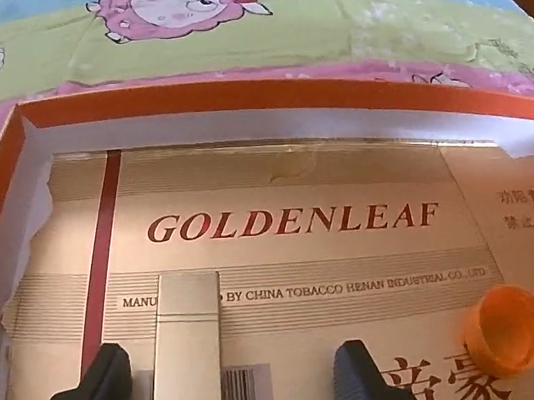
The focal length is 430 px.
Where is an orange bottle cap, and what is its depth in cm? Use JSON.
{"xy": [509, 327], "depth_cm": 12.0}
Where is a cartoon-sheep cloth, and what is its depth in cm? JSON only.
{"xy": [240, 33], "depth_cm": 24.8}
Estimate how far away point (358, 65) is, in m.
0.23
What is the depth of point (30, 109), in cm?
15.5
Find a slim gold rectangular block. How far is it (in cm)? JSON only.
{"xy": [189, 382], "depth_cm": 10.1}
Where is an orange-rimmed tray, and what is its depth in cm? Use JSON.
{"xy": [309, 95], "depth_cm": 16.3}
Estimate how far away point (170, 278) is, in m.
0.12
